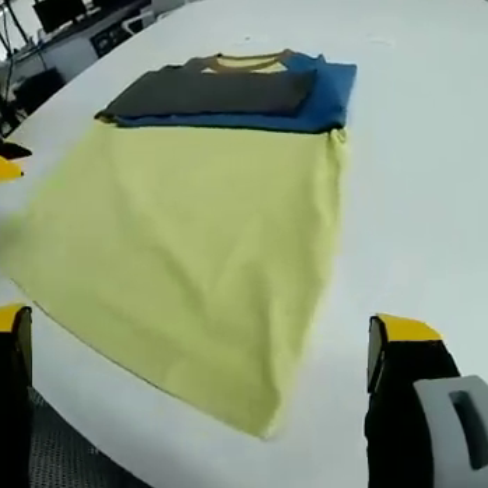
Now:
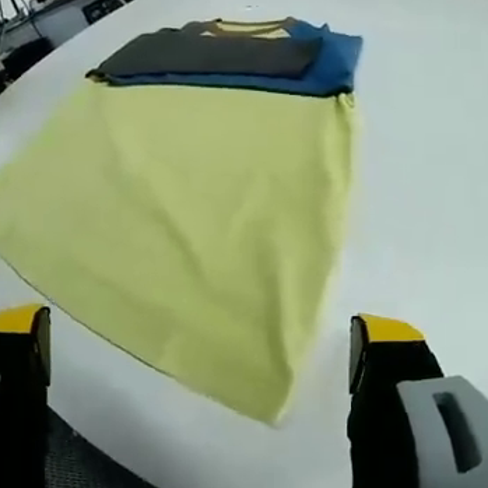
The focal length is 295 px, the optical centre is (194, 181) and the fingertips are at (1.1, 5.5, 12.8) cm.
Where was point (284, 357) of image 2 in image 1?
[273, 380]
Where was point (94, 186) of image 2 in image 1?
[104, 227]
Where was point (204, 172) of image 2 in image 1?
[204, 213]
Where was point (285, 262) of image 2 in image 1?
[276, 294]
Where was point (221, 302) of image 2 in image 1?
[218, 331]
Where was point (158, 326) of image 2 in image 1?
[163, 352]
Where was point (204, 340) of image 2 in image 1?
[203, 364]
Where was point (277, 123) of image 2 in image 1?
[272, 163]
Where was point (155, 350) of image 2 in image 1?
[160, 373]
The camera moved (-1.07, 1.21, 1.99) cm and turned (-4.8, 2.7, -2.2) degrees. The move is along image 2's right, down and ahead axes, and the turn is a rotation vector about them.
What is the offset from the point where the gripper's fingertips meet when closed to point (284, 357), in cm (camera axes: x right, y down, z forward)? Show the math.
In image 1: (273, 380)
Lens distortion: significant, but it mostly cancels in the depth
Without the rotation = (273, 380) rotated by (4.8, -2.7, 2.2) degrees = (248, 346)
Shift in x = 248 - 284 = -36 px
Pixels from centre = 248 - 194 = 54 px
Depth = (focal length * move right - pixels from centre * move ahead) / shift = (295 * (-1.07) - 54 * 1.99) / (-36) = (-315.65 - 107.46) / (-36) = -423.11 / (-36) = 11.8 cm
Right of the camera ≈ 4.3 cm
Down from the camera ≈ 8.4 cm
From the fingertips = (right, down, depth) - fingertips = (4.3, 8.4, 11.8) - (1.1, 5.5, 12.8) = (3.2, 2.9, -1.0) cm
Is that point where the fingertips would close? no
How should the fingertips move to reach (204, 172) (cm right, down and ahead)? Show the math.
In image 1: (204, 213)
Lens distortion: small
Without the rotation = (204, 213) rotated by (4.8, -2.7, 2.2) degrees = (189, 188)
Shift in y = 188 - 172 = 16 px
Pixels from centre = 188 - 181 = 7 px
Depth = (focal length * move down - pixels from centre * move ahead) / shift = (295 * 1.21 - 7 * 1.99) / 16 = (356.95 - 13.93) / 16 = 343.02 / 16 = 21.4 cm
Right of the camera = (x - centre x) * depth / focal length = (204 - 194) * 21.4 / 295 = 0.7 cm
Down from the camera = (y - centre y) * depth / focal length = (172 - 181) * 21.4 / 295 = -0.7 cm
From the fingertips = (right, down, depth) - fingertips = (0.7, -0.7, 21.4) - (1.1, 5.5, 12.8) = (-0.4, -6.2, 8.6) cm
Is that point where the fingertips would close? no
